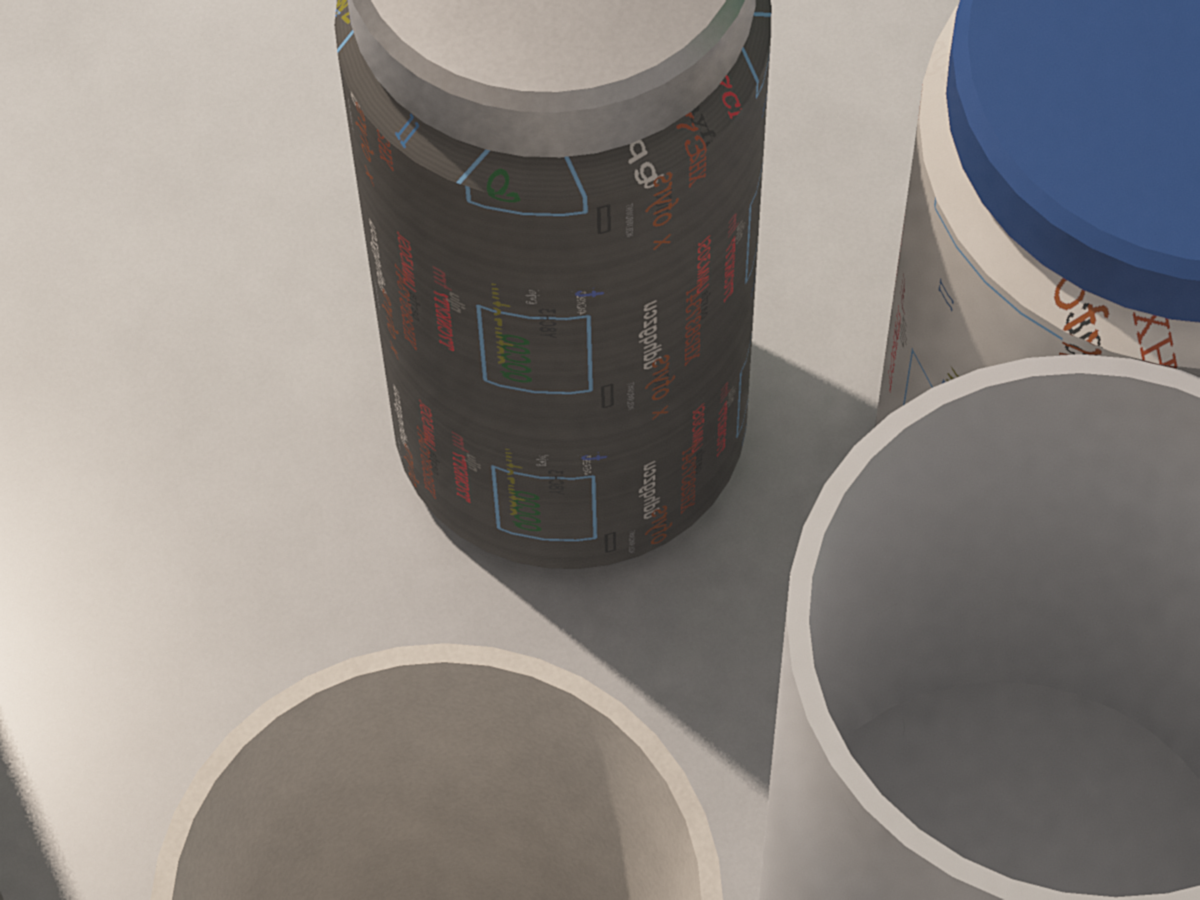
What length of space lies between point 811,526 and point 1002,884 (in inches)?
2.24

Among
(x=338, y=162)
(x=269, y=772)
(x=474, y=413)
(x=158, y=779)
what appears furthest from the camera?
(x=338, y=162)

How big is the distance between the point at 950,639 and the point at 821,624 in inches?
2.33

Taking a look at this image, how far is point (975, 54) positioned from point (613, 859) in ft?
0.44

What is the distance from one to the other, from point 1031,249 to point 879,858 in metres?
0.09

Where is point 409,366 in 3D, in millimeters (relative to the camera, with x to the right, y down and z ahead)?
(-31, -14, 500)

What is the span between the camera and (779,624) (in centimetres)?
54.0

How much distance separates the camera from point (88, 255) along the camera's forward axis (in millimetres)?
577

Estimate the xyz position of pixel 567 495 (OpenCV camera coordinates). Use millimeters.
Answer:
(-5, 8, 514)

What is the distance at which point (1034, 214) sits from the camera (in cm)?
42.8

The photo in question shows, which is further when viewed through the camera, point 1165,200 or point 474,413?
point 474,413

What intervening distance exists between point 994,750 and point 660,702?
0.06 m

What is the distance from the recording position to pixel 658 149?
0.43m

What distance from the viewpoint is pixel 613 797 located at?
18.14 inches

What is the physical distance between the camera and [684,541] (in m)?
0.55

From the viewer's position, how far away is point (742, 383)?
523mm

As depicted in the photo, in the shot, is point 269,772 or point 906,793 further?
point 906,793

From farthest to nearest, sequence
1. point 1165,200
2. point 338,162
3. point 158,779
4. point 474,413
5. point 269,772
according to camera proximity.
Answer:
1. point 338,162
2. point 158,779
3. point 474,413
4. point 269,772
5. point 1165,200

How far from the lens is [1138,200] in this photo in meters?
0.42

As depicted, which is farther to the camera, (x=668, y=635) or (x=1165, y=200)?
(x=668, y=635)

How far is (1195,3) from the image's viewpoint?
44.1 cm

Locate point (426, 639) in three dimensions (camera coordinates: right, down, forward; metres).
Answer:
(-0.030, 0.033, 0.539)

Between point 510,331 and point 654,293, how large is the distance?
0.075 feet
